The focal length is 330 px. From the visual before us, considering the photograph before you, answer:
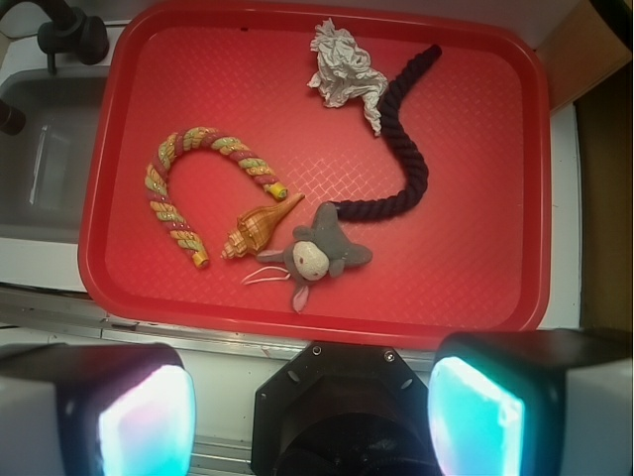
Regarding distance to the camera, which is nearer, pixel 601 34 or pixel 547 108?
pixel 601 34

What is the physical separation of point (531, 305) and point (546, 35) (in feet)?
0.864

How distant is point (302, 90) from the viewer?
0.303 meters

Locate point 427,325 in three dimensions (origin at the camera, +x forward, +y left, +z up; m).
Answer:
(0.283, -0.110, -0.072)

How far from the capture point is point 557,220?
1.001ft

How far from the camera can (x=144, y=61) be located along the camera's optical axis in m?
0.309

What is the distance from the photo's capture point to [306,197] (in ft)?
0.962

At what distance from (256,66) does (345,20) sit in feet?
0.318

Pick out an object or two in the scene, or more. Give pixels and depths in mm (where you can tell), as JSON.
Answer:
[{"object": "red tray", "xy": [467, 289], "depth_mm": 286}, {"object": "grey plush mouse", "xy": [314, 255], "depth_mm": 258}, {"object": "shell", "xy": [261, 226], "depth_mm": 269}, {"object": "dark blue rope", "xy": [410, 149]}, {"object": "crumpled white tissue", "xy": [343, 68], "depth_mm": 280}, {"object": "twisted rope", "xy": [158, 182]}]

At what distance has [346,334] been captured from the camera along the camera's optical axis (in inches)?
10.75

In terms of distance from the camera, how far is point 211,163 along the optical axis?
0.297 m

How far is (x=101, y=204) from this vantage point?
11.28 inches

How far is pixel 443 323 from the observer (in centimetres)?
28.3

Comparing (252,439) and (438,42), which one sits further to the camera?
(438,42)

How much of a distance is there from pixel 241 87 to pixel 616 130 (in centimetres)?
35.4

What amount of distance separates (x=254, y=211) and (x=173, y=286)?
0.325 feet

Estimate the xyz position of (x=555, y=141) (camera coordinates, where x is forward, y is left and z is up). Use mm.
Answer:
(314, -259, 104)
